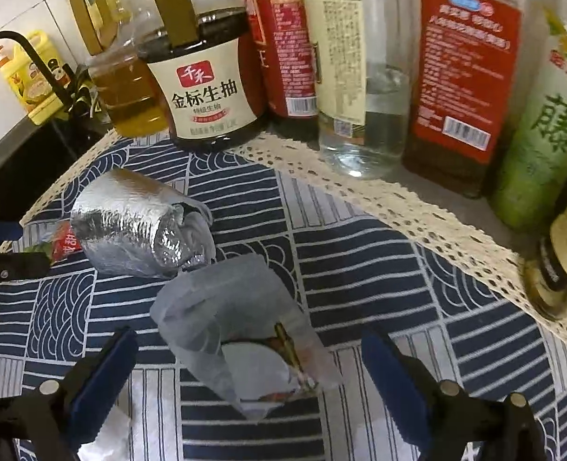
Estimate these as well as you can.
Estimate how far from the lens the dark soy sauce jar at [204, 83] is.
18.7 cm
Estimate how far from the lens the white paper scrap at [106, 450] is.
10.2 cm
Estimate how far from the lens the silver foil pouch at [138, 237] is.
12.9 cm
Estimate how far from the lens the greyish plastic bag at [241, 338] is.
9.9 cm
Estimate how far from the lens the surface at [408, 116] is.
17.0 cm
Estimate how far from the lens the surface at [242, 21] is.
17.4 cm
